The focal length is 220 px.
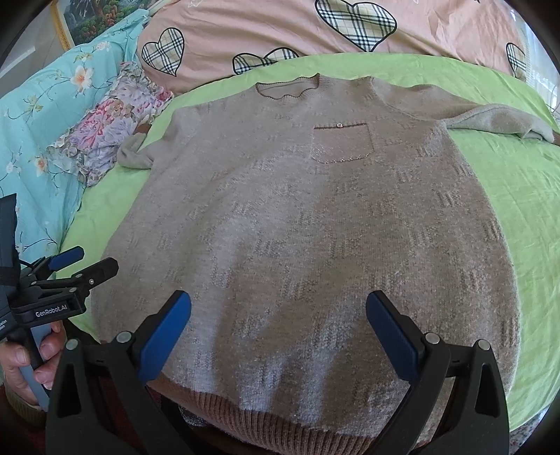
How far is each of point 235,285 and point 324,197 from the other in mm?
117

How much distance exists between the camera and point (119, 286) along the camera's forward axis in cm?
19.9

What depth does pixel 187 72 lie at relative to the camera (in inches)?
20.35

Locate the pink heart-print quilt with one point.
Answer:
[280,31]

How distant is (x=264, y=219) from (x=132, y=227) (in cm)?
19.8

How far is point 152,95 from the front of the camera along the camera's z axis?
57.0cm

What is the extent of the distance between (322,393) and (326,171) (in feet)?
0.690

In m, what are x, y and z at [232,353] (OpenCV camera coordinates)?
(-0.031, 0.086, 0.131)

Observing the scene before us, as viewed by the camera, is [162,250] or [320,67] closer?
[162,250]

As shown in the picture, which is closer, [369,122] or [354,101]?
[369,122]

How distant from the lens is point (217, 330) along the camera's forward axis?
0.147 metres

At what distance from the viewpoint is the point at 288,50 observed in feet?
1.443

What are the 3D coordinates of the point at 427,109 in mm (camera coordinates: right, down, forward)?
(233, -189, 233)

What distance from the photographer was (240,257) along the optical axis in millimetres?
182

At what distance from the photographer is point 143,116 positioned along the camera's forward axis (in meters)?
0.555

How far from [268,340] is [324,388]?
0.050m

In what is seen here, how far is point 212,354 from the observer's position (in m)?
0.135

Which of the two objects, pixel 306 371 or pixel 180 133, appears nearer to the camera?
pixel 306 371
